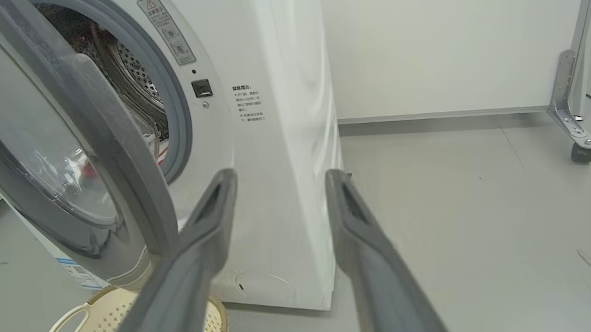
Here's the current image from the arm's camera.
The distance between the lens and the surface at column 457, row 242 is 27.7 in.
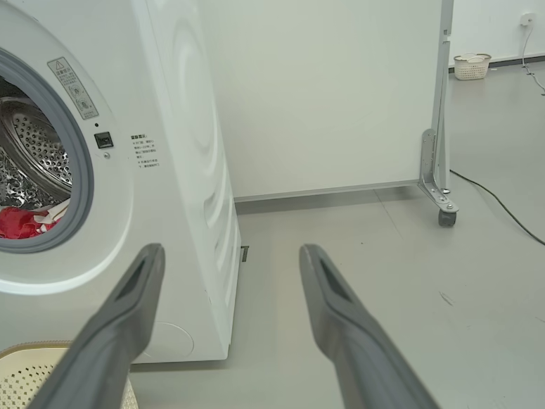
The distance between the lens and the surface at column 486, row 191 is 47.2 in.
